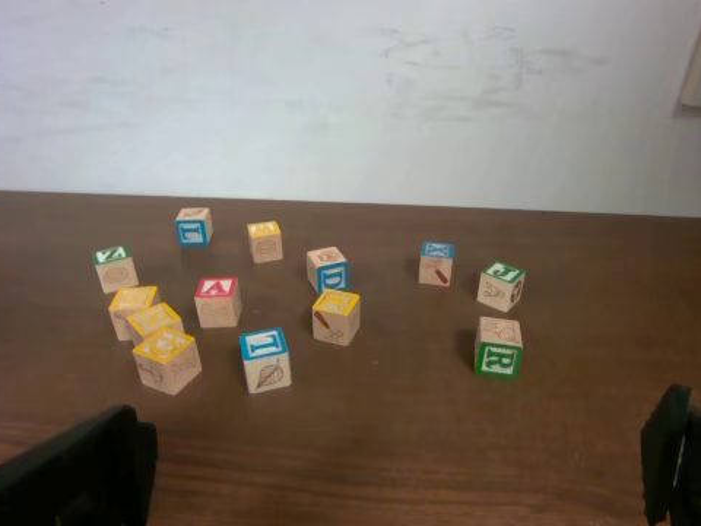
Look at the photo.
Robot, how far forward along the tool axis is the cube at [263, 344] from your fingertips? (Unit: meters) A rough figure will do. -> 0.20 meters.
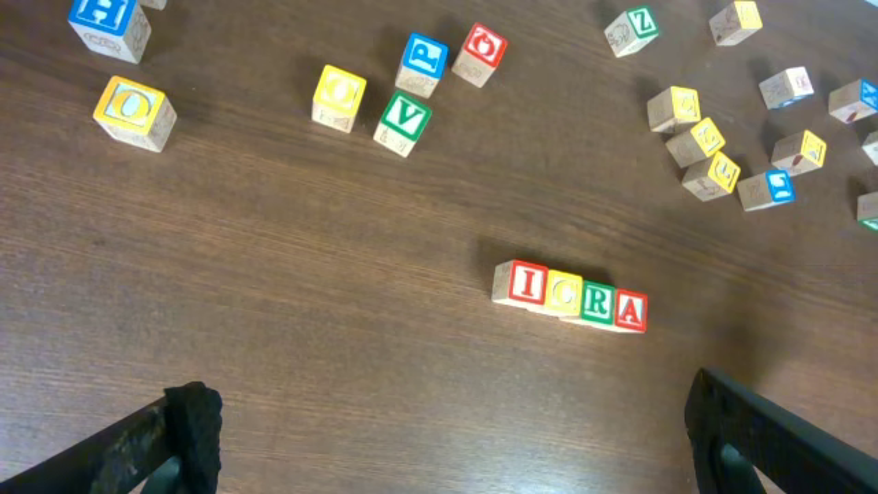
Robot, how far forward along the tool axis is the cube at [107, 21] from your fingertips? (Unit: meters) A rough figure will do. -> 0.23 meters.
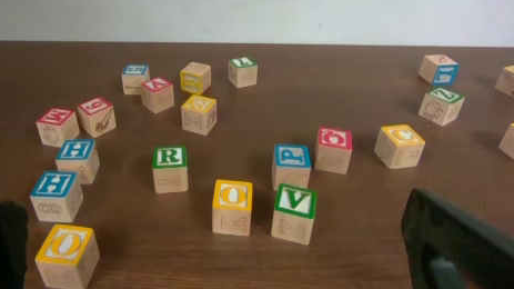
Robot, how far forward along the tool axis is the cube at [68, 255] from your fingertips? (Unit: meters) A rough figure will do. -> 0.10 meters.
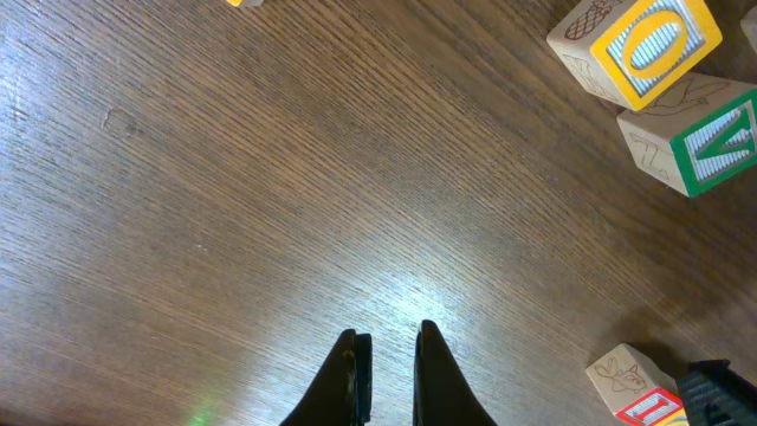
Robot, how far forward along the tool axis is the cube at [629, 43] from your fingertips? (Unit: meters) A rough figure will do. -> 0.05 meters.
